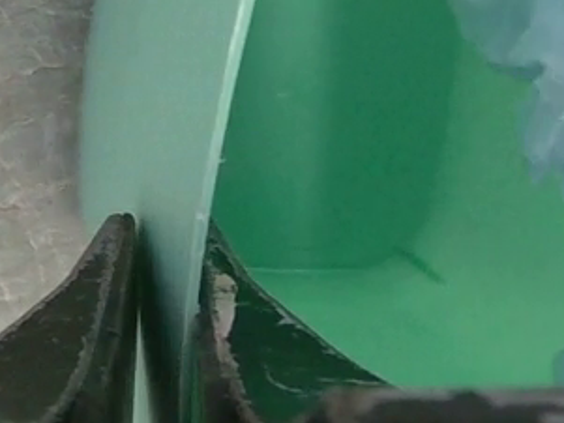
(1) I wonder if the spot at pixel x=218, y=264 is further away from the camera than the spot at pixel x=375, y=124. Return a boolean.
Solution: false
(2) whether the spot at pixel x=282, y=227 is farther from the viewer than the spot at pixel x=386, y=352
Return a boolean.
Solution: true
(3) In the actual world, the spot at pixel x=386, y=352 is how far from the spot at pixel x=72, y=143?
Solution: Around 15.5 cm, point to point.
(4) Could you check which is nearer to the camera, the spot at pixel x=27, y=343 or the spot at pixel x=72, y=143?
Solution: The spot at pixel x=27, y=343 is the nearer one.
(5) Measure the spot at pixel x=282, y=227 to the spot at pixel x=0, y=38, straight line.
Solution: The distance is about 15.0 cm.
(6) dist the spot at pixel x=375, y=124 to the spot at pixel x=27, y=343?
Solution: I get 30.8 cm.
